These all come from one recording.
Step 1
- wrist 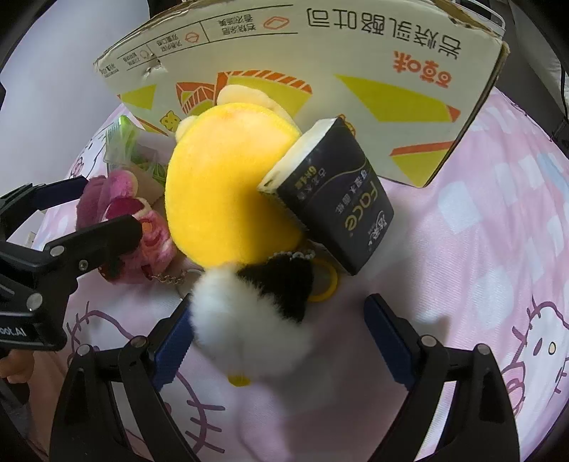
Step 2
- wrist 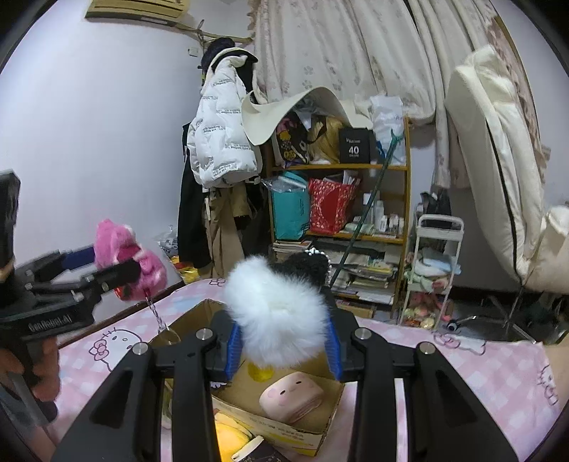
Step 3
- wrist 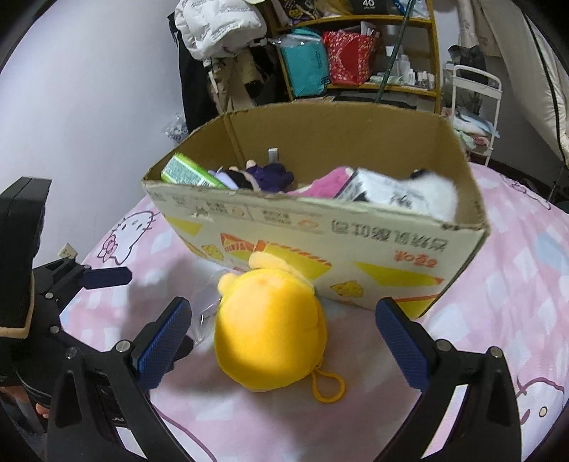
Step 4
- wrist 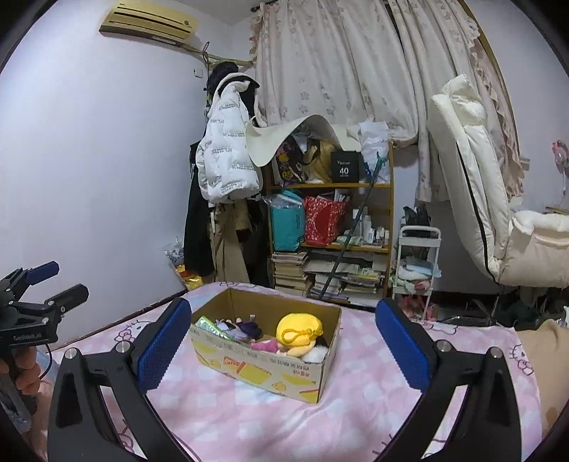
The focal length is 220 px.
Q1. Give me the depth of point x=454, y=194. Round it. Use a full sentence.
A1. From where the picture was taken, point x=454, y=194 is about 72 centimeters away.

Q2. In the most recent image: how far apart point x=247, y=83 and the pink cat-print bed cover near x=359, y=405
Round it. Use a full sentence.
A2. distance from point x=247, y=83 to the pink cat-print bed cover near x=359, y=405 is roughly 152 centimeters

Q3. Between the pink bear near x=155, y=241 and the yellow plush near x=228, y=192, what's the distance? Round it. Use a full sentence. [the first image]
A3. The pink bear near x=155, y=241 and the yellow plush near x=228, y=192 are 6 centimeters apart.

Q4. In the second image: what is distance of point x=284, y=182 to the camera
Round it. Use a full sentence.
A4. Seen from the camera, point x=284, y=182 lies at a depth of 102 centimeters.

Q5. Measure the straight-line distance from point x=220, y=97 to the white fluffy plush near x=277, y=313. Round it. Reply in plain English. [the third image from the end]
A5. Straight-line distance, point x=220, y=97 to the white fluffy plush near x=277, y=313: 107 centimeters.

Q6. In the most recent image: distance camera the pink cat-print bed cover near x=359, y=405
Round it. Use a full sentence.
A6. The photo places the pink cat-print bed cover near x=359, y=405 at a depth of 26 centimeters.

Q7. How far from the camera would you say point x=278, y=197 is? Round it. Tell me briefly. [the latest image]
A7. Point x=278, y=197 sits 117 centimeters from the camera.

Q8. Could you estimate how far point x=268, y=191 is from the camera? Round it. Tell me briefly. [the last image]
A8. Looking through the camera, point x=268, y=191 is about 122 centimeters away.

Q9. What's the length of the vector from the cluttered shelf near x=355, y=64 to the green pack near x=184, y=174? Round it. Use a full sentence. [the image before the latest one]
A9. distance from the cluttered shelf near x=355, y=64 to the green pack near x=184, y=174 is roughly 89 centimeters

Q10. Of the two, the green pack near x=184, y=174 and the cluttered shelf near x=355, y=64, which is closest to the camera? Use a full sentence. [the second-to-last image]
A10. Comparing how far the green pack near x=184, y=174 and the cluttered shelf near x=355, y=64 are from the camera, the nearer is the green pack.

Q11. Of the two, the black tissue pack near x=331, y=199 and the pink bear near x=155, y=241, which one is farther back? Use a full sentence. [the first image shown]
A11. Between the black tissue pack near x=331, y=199 and the pink bear near x=155, y=241, the one lying at greater depth is the pink bear.

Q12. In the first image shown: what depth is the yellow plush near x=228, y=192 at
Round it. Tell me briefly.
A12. The depth of the yellow plush near x=228, y=192 is 9 centimeters.

